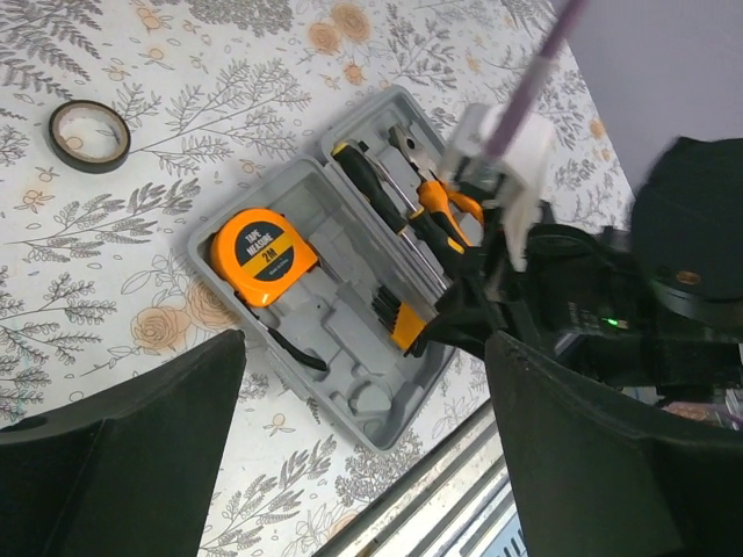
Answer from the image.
For someone behind the camera facing the same way, is the floral table cover at 225,87 on their left-hand side?
yes

Counting everything to the gripper's right as seen by the camera, is the tape measure at 261,255 one of the things counted?
no

